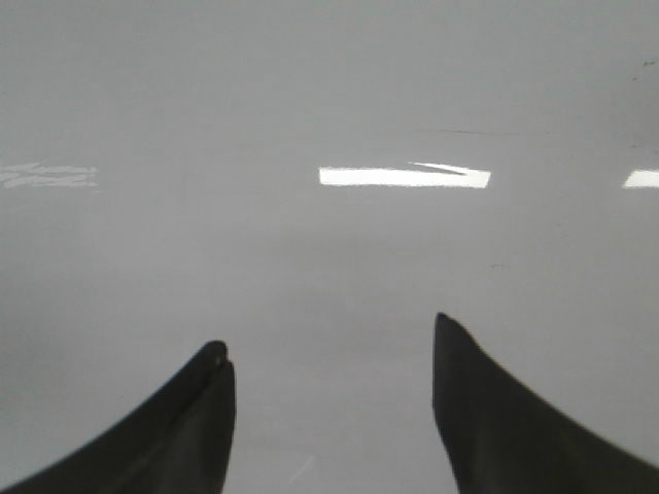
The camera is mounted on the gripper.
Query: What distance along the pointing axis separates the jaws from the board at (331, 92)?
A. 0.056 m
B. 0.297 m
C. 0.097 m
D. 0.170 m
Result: B
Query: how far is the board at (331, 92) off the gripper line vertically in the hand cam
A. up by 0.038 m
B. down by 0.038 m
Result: A
